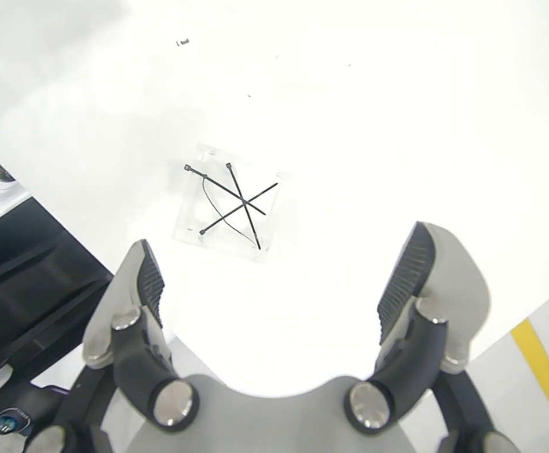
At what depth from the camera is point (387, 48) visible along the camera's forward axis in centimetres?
26.6

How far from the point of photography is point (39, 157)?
9.68 inches

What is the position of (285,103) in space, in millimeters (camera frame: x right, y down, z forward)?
(11, -128, 265)

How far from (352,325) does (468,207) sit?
0.656ft

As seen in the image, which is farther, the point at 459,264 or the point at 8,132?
the point at 8,132

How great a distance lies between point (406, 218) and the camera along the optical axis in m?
0.30

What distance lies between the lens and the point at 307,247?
0.30 m

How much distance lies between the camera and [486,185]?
0.31 m

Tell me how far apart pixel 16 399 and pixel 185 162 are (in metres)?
0.73

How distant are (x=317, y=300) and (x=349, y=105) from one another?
22.3 centimetres

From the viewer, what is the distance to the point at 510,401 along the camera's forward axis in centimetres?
122.6

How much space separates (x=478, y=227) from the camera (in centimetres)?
31.6

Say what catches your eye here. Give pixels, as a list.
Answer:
- small clear tray [189,225]

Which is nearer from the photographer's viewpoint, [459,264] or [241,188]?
[459,264]

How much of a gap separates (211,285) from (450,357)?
0.25 m

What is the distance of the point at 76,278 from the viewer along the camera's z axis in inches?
23.76

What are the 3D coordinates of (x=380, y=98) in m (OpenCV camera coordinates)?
(0.114, -0.139, 0.275)

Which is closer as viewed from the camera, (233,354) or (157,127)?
(157,127)
